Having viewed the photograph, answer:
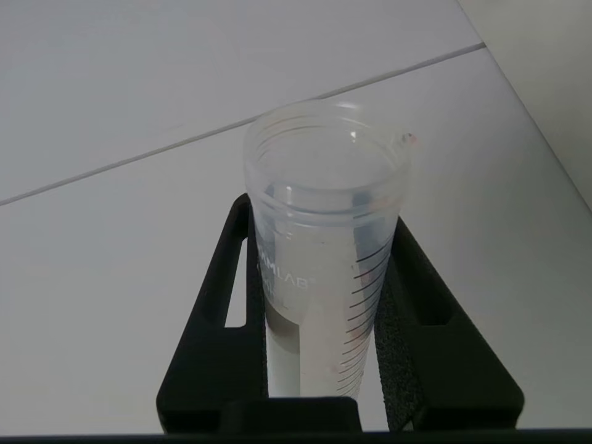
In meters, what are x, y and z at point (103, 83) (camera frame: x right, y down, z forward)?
(-0.206, -0.149, 0.417)

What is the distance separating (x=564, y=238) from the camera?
1.022ft

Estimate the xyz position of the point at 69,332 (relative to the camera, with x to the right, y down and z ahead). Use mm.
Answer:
(-196, 95, 335)

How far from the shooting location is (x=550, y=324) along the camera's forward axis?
289 millimetres

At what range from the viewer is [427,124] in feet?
1.180

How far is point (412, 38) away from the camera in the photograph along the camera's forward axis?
39.1 centimetres

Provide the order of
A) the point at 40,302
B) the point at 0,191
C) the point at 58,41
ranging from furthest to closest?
the point at 58,41 > the point at 0,191 > the point at 40,302

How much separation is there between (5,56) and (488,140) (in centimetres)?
52.6

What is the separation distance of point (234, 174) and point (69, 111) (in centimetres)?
20.1

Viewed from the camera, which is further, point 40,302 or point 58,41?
point 58,41

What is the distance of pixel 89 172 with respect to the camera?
38.5 centimetres

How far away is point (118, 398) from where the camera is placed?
0.315 meters

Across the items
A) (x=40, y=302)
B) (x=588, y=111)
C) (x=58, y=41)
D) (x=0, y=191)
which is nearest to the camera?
(x=588, y=111)

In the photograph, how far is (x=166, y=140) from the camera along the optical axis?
38.6 cm

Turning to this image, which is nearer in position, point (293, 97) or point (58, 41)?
point (293, 97)

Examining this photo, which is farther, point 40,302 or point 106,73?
point 106,73

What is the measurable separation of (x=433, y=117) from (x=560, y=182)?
11.5cm

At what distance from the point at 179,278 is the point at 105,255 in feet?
0.250

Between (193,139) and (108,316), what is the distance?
0.180 metres

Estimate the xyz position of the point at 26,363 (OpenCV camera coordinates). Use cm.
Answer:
(-23.0, 12.1, 33.0)

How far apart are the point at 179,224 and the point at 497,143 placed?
0.288m

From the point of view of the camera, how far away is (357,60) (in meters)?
0.389

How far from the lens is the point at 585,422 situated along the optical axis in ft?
0.871
